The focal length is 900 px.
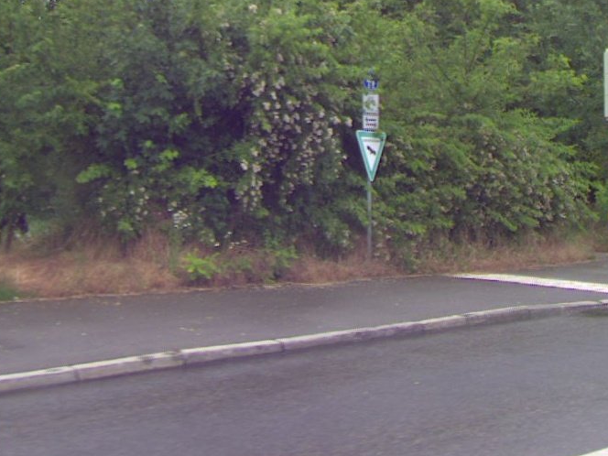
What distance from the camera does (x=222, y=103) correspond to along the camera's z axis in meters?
12.8

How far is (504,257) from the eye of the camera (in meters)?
15.9

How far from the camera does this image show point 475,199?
16.1 metres

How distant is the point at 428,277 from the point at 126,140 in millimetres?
4491

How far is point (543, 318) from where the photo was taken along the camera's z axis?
32.2ft

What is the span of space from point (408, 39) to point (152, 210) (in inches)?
238

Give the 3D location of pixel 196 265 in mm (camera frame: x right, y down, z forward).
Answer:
(-1432, 467, 11831)

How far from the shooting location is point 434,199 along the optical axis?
14.9m

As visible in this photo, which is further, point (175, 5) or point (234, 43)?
point (234, 43)

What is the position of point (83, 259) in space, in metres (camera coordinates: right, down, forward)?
(-2.87, 0.40, 11.53)

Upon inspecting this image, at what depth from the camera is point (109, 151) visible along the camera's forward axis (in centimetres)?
1233

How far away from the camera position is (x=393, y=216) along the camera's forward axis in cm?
1442

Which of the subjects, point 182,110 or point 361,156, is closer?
point 182,110

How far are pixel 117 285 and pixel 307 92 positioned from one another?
3.68 m

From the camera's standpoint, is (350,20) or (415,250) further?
(415,250)

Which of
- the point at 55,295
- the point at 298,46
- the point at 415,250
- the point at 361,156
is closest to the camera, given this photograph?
the point at 55,295

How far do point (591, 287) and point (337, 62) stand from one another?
4.25m

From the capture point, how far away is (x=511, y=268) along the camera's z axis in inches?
561

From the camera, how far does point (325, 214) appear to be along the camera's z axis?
530 inches

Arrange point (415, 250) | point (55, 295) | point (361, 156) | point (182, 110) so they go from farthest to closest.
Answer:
1. point (415, 250)
2. point (361, 156)
3. point (182, 110)
4. point (55, 295)

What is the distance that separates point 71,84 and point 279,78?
2.73 m

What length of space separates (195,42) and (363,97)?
276 centimetres

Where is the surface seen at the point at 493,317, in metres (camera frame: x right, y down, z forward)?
(1.96, 0.89, 9.99)
